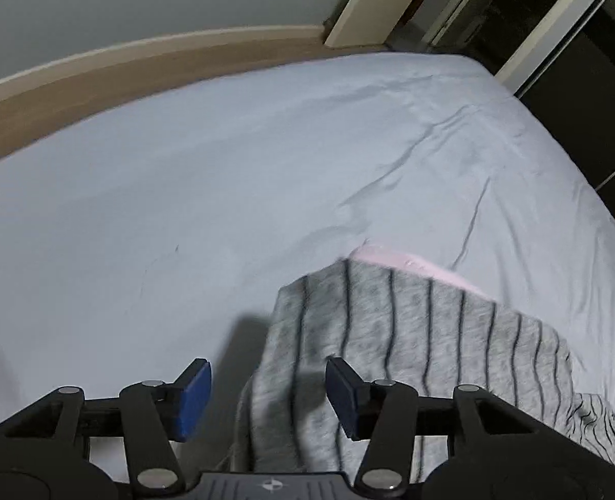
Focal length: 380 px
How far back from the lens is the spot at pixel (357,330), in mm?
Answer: approx. 187 mm
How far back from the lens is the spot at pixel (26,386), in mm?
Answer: approx. 161 mm
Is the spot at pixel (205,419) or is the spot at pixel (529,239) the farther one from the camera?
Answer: the spot at pixel (529,239)
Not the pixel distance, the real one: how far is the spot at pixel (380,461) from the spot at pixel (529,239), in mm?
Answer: approx. 583 mm
